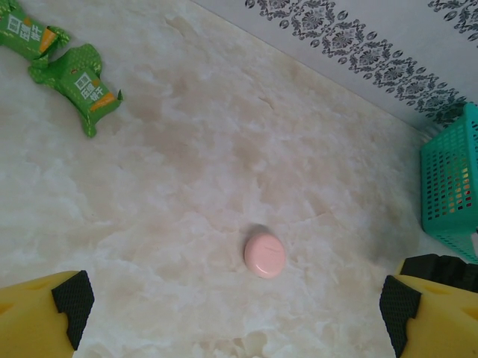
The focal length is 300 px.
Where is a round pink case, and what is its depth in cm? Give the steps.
Position in the image: (265, 256)
Endpoints: (264, 233), (264, 277)
Apparent size = 277 - 233 = 44 px
Physical size ≈ 4.7 cm
Distance = focal length · physical size / apparent size = 300 · 4.7 / 44 = 32.0 cm
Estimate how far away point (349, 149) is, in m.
0.482
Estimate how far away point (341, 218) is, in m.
0.421
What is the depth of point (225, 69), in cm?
40.4
